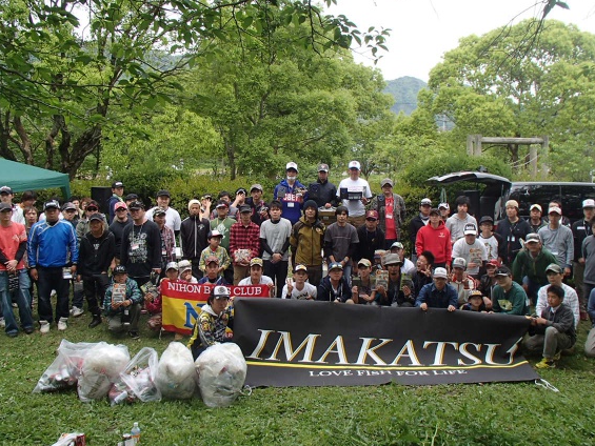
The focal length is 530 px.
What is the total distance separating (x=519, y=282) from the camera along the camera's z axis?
747 cm

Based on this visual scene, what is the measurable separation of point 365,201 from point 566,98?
18.0m

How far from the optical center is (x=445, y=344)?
6378mm

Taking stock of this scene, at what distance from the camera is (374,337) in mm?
6437

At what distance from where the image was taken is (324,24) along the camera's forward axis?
182 inches

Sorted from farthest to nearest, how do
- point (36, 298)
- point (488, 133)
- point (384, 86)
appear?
point (384, 86) → point (488, 133) → point (36, 298)

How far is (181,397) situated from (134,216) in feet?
10.7

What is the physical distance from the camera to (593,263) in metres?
7.20

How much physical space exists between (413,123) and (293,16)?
1016 inches

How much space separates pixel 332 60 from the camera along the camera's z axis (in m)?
19.3

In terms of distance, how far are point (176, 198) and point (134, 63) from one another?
8.54 metres

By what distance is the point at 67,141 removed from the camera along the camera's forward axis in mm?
18284

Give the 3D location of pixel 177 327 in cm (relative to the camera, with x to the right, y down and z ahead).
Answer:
(-165, 144, 731)

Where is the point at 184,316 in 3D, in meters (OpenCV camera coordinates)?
(-1.54, 1.27, 7.26)

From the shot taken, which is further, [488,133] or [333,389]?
[488,133]

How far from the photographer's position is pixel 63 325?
773 cm

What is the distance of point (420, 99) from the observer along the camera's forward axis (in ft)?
95.4

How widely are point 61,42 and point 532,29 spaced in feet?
14.0

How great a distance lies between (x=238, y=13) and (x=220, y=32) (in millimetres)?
244

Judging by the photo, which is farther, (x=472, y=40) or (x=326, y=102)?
(x=472, y=40)

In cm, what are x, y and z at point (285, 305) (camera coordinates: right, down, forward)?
(-14, 102, 656)

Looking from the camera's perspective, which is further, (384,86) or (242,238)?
(384,86)

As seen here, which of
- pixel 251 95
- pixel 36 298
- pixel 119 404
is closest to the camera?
pixel 119 404
